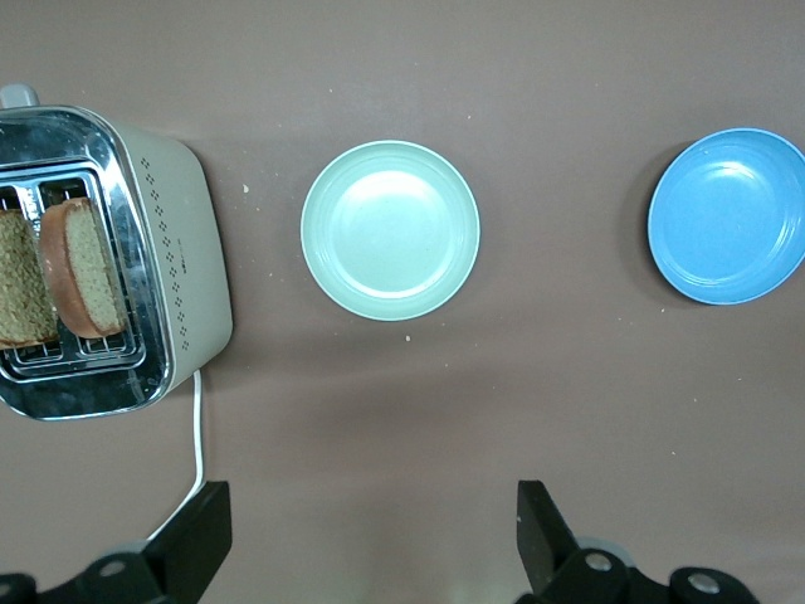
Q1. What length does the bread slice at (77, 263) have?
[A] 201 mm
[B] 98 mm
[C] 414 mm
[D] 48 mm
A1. B

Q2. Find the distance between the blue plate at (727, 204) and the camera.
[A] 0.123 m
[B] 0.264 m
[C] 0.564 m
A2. C

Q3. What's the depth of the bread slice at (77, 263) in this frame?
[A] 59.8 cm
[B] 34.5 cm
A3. B

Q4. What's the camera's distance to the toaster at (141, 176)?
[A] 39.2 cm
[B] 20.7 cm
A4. A

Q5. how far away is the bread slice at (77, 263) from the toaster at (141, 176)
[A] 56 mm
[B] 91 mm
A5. B

